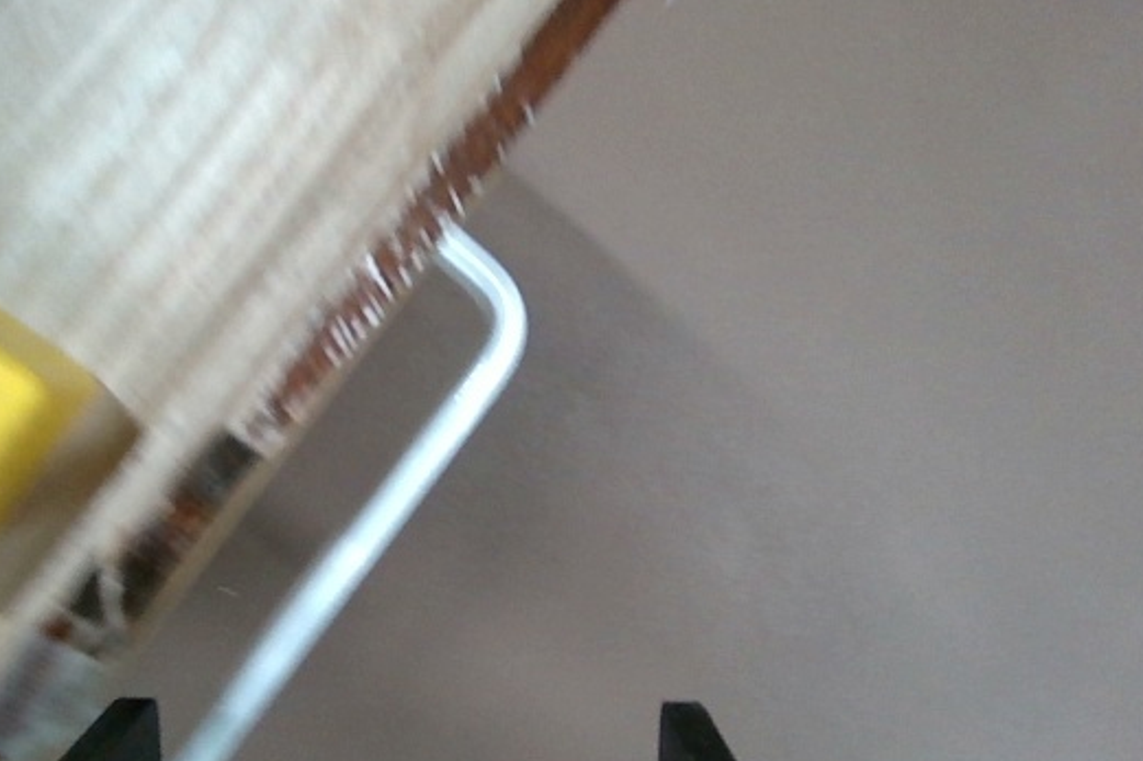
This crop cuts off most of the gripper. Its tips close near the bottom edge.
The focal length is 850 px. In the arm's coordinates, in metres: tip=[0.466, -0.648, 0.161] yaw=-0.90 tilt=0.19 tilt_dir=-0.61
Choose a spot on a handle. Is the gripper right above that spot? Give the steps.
Handle: pixel (393, 485)
Where the gripper would land: (358, 573)
Gap right in the image ≈ 0.015 m
Gap up in the image ≈ 0.033 m
Image right, in the arm's axes = (cos(yaw), sin(yaw)) = (cos(-0.90), sin(-0.90)) = (0.622, -0.783)
Image up, in the arm's axes = (-sin(yaw), cos(yaw)) = (0.783, 0.622)
Move = gap right * image right + gap up * image up = 0.015 * (0.622, -0.783) + 0.033 * (0.783, 0.622) = (0.035, 0.009) m
Target = tip + move = (0.466, -0.648) + (0.035, 0.009) = (0.501, -0.639) m
Length of the move = sqrt(0.035^2 + 0.009^2) = 0.036 m
Lined up (within 0.02 m)? 0.036 >= 0.02, so no
